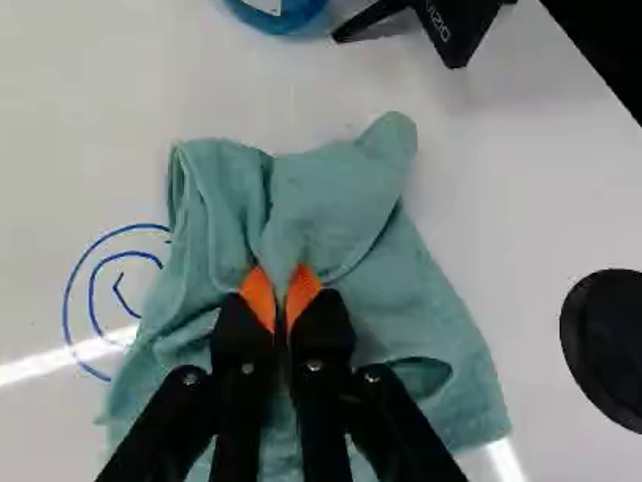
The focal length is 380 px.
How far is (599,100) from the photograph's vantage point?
29.1 centimetres

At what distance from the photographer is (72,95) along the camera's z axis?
0.823ft

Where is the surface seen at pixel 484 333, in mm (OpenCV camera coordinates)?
(90, 51, 228)

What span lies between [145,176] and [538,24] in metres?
0.327

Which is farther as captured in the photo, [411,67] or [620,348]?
[411,67]

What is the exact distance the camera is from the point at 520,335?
230 mm

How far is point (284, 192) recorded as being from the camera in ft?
0.719

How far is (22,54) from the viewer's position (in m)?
0.257

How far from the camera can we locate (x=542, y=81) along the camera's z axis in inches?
11.50

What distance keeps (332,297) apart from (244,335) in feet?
0.144

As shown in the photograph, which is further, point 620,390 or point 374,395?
point 620,390

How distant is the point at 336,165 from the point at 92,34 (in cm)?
22.7

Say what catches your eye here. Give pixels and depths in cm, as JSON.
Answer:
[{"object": "green towel", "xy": [430, 344], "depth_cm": 19.3}]

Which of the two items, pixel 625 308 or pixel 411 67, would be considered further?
pixel 411 67

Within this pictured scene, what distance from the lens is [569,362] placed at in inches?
8.92

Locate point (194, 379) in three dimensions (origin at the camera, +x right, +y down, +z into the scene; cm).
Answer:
(-4.2, 4.5, 12.3)

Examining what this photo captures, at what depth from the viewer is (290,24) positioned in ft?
0.907

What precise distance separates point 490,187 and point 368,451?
0.626ft
